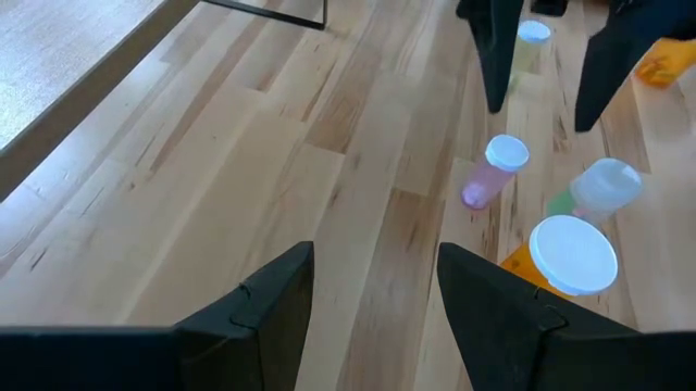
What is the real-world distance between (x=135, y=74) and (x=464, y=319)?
359 mm

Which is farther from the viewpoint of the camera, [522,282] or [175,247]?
[175,247]

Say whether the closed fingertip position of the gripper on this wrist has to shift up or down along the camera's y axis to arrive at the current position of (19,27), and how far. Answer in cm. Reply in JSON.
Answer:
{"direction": "up", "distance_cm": 8.2}

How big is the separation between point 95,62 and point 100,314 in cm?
16.3

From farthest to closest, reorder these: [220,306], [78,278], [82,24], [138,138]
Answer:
[138,138], [78,278], [82,24], [220,306]

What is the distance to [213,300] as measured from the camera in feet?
0.735

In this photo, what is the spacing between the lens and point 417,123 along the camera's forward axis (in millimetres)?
319

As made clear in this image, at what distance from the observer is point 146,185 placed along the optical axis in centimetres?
26.3

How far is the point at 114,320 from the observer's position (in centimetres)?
21.2

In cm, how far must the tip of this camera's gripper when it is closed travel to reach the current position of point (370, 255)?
14.1

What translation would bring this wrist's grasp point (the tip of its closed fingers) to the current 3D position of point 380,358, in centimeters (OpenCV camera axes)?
(0.8, 7.9, 10.4)

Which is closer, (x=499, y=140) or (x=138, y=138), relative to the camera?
(x=499, y=140)

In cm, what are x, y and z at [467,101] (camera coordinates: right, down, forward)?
(11.3, -9.4, 34.0)

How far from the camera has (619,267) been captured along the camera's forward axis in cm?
25.9

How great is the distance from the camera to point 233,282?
0.231 m

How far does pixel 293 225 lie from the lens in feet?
0.840

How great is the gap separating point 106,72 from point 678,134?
0.461 m

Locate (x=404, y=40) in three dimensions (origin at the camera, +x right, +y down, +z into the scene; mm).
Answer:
(59, -173, 383)

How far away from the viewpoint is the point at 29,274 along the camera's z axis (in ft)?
0.729

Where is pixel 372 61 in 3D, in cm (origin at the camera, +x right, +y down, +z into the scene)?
(2.3, -14.1, 36.1)

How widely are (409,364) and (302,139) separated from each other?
0.190 meters

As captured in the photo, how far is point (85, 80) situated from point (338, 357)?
0.609 feet

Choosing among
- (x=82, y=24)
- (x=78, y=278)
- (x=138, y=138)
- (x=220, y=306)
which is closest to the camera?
(x=220, y=306)

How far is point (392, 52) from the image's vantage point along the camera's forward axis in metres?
0.371

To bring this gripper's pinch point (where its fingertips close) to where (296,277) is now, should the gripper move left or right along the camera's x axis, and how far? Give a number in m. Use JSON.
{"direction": "left", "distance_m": 0.022}

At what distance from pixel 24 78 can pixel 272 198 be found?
164mm
